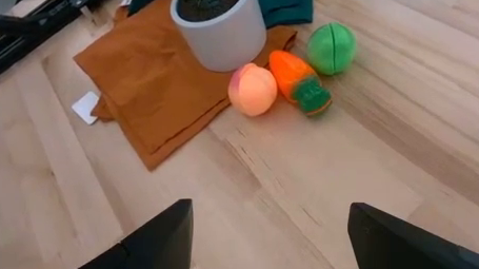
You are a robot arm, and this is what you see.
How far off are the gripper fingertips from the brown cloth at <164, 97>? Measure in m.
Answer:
0.336 metres away.
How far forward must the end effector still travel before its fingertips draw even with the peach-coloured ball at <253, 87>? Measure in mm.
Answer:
About 244 millimetres along the axis.
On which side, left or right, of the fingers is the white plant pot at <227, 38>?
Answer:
left
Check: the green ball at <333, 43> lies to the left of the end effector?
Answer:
no
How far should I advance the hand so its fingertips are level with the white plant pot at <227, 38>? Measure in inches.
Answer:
Looks like 11.6 inches.
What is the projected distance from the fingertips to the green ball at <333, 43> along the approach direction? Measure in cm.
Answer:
That'd be 25.3 centimetres.
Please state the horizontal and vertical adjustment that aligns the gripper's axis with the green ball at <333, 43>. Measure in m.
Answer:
Move 0.085 metres right and 0.043 metres up.
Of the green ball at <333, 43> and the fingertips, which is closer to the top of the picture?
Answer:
The green ball at <333, 43> is nearer the top of the picture than the fingertips.
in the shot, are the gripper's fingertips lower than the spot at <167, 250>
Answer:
No.
